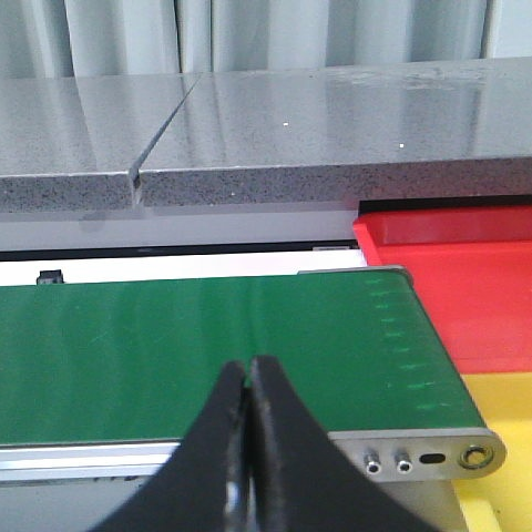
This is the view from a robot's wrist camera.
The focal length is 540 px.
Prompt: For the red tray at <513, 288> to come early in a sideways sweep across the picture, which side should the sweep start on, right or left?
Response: right

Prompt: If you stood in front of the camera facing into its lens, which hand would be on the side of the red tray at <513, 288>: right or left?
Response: left

